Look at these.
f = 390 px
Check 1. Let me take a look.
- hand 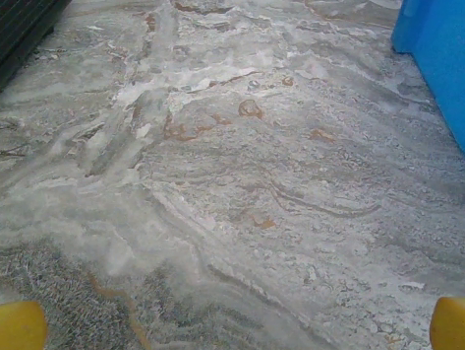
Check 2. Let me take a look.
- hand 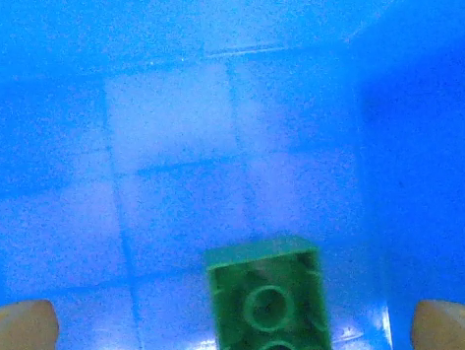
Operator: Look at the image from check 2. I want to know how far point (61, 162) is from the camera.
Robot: 0.14 metres.
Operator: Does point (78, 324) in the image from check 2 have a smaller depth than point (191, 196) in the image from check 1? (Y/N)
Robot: Y.
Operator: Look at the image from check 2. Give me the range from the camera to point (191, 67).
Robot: 0.15 metres.
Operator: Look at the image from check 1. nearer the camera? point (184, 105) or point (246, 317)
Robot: Point (246, 317).
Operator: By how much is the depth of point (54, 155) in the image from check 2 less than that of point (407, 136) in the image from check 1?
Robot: 0.07 metres.
